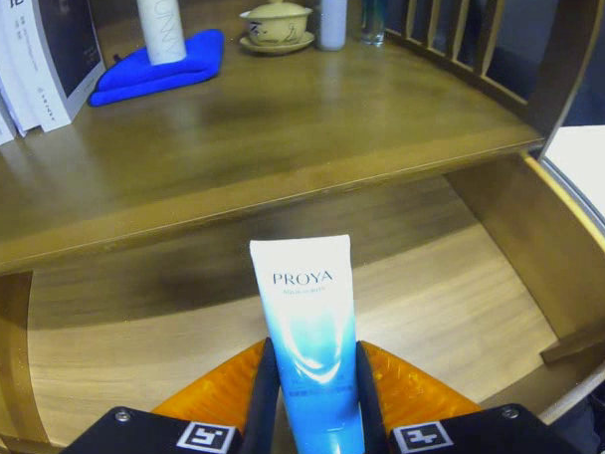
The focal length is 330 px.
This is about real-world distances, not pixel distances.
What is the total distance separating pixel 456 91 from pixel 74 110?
0.38m

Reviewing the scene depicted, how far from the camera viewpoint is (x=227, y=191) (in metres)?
0.17

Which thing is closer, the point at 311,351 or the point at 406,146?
the point at 311,351

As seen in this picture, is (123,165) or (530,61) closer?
(123,165)

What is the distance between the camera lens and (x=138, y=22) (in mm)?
307

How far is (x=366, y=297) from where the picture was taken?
25.3 centimetres

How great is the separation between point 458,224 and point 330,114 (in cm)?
17.3

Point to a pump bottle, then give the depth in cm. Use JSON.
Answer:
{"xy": [159, 7], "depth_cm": 23.4}

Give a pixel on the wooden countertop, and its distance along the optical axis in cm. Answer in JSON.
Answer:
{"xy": [226, 146], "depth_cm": 20.4}

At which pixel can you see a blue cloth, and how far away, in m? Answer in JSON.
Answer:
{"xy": [156, 75], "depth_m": 0.264}

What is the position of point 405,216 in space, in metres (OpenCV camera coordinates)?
(0.097, -0.011, 0.298)

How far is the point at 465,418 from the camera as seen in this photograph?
6.7cm

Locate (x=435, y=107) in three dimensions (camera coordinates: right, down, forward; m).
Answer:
(0.110, -0.113, 0.237)

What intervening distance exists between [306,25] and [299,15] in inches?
1.77

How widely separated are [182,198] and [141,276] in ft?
0.45

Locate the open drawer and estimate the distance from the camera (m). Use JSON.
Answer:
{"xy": [445, 286], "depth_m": 0.255}

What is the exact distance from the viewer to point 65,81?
226mm

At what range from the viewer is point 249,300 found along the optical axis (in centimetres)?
25.3

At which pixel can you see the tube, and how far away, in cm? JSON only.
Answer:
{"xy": [310, 336], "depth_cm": 13.3}

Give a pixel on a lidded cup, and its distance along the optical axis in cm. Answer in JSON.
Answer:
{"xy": [276, 23], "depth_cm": 27.9}

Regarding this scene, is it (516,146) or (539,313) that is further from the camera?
(539,313)

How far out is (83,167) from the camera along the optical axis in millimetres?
198

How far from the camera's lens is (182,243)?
11.20 inches
